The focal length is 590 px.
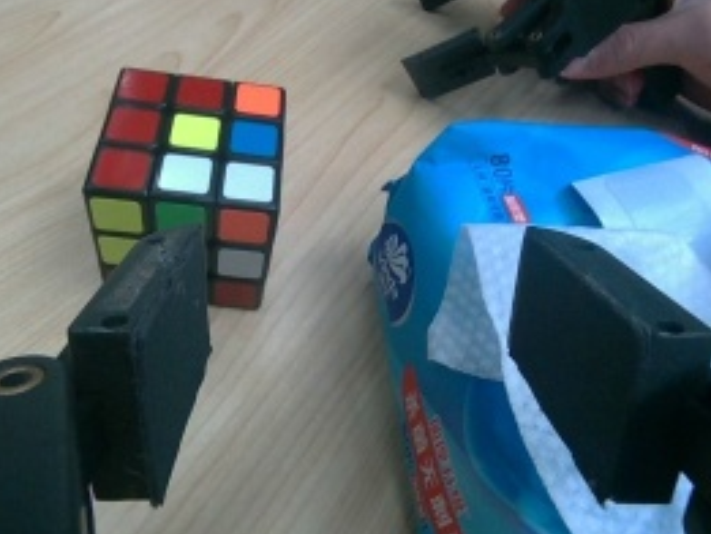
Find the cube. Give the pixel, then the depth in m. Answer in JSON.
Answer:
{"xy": [183, 183], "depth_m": 0.166}

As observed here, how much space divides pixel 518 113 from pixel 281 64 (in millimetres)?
126

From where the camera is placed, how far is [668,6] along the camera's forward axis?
0.907 ft

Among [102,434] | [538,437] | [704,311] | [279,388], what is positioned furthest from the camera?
[279,388]

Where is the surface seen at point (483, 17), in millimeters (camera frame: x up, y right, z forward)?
(151, 77, 360)

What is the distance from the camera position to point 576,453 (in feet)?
0.29

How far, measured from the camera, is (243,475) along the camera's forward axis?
7.08 inches

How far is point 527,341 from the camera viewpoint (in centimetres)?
10.1

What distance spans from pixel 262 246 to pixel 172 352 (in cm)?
10.1

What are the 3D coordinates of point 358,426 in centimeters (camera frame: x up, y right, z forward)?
(-5.3, 0.0, 19.7)

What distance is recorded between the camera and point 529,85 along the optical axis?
0.33 m

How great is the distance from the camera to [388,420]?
0.660 ft

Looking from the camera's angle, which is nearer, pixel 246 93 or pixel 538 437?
pixel 538 437

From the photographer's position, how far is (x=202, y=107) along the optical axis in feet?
0.61

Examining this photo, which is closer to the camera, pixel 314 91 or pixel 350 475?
pixel 350 475

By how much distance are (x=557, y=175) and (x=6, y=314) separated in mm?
184

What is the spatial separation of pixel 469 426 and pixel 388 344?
5.2 cm

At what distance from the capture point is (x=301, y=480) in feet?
0.60
